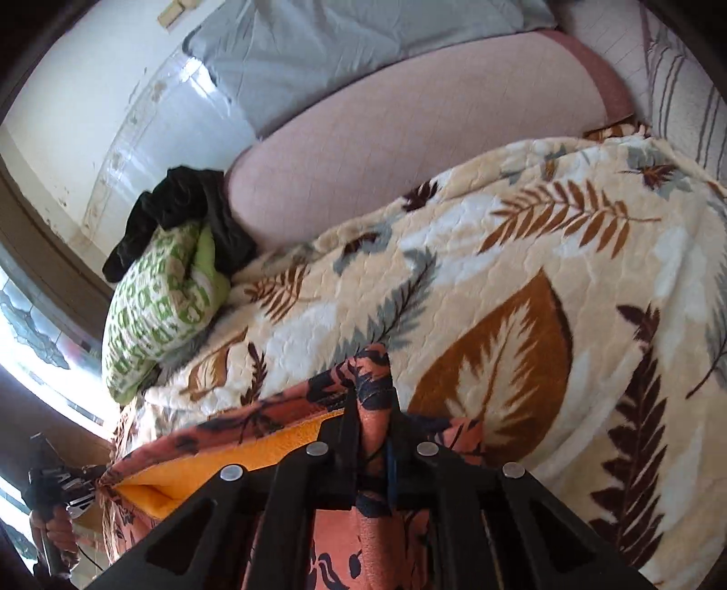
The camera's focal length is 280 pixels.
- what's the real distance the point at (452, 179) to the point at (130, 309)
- 23.3 inches
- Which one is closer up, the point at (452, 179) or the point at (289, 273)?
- the point at (452, 179)
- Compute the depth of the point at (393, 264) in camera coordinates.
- 11.8 inches
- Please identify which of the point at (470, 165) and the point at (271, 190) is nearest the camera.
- the point at (470, 165)
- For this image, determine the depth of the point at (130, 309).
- 15.4 inches
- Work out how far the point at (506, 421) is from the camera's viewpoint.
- 6.5 inches
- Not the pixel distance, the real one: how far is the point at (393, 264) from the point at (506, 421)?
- 7.9 inches
